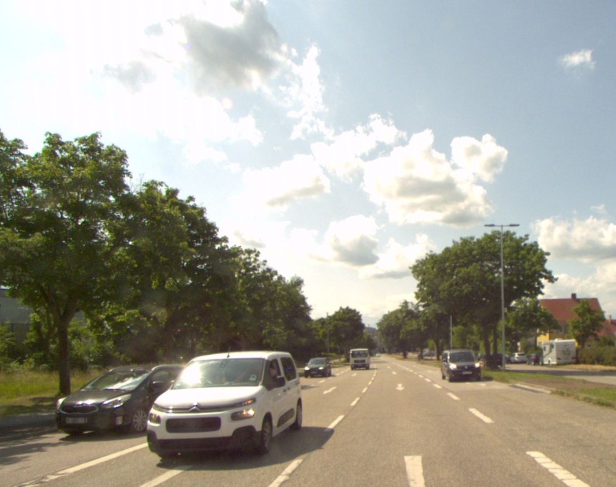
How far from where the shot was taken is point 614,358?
3681cm

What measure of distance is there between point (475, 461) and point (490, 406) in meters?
7.70

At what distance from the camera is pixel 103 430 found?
11174 mm

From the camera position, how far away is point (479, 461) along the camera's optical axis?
6692mm

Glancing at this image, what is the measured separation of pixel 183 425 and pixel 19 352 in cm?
4908

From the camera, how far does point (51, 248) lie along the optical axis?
21.8 metres

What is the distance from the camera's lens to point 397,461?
711 cm

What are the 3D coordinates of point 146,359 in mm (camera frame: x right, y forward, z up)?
(-15524, 51682, -11696)

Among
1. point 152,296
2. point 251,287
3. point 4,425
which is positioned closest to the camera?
point 4,425

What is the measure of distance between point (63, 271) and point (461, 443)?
1939 cm

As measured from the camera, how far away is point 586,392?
556 inches

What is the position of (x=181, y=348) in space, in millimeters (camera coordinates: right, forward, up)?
(-16239, 68848, -14151)

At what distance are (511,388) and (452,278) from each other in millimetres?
16301

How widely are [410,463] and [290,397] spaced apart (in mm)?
3604

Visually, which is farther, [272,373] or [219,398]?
[272,373]

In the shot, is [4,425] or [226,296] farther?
[226,296]

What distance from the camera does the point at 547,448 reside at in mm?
7220

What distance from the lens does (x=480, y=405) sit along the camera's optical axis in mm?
14005

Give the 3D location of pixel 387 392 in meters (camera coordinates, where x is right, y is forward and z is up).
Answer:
(3.54, 20.89, -6.49)

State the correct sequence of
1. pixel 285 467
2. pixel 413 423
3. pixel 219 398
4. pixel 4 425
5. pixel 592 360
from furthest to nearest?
pixel 592 360 → pixel 4 425 → pixel 413 423 → pixel 219 398 → pixel 285 467

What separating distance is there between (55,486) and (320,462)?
3.73 meters

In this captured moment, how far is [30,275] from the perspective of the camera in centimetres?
1952

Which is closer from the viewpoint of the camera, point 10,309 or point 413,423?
point 413,423
